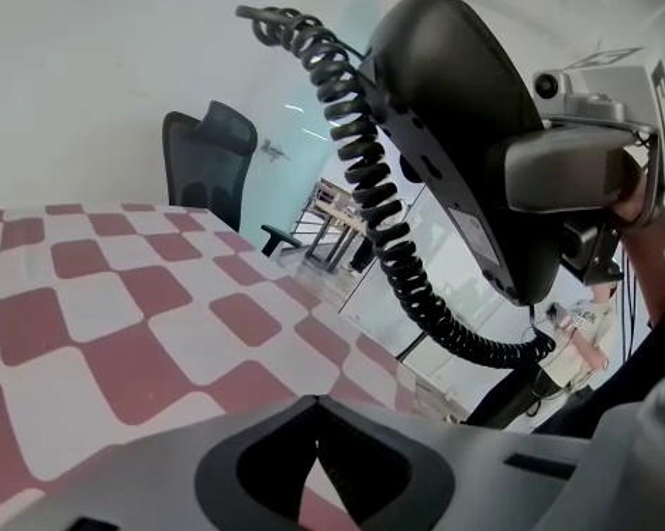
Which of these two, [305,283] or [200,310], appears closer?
[200,310]

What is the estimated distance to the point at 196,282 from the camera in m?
0.248

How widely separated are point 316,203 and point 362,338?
2.640 meters

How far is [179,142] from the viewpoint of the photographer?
67.0 cm

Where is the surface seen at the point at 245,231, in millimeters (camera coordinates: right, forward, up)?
(-625, 1473, 256)

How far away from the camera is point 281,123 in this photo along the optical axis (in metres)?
1.166

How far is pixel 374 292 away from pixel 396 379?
5.653 ft

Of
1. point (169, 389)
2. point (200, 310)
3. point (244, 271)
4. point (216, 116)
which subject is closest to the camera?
point (169, 389)

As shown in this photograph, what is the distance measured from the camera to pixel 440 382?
1.907 metres

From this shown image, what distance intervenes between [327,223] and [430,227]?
1485mm

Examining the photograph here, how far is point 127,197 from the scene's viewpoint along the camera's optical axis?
662mm

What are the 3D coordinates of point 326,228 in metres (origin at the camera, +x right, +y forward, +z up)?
(-0.086, 2.960, 0.513)

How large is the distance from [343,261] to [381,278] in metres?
1.385

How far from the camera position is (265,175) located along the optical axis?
131.6 centimetres

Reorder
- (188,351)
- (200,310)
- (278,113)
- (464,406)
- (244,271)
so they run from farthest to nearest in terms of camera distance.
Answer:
1. (464,406)
2. (278,113)
3. (244,271)
4. (200,310)
5. (188,351)

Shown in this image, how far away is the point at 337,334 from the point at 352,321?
1.856m

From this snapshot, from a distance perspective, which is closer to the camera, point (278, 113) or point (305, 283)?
point (278, 113)

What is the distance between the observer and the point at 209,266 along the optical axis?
0.962 feet

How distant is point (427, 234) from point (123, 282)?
1954 mm

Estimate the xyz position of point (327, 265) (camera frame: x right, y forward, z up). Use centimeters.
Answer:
(-7.1, 311.6, 0.2)

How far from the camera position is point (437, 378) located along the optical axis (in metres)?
1.910

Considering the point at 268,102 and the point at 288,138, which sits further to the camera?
the point at 288,138

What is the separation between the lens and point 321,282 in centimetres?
263.4
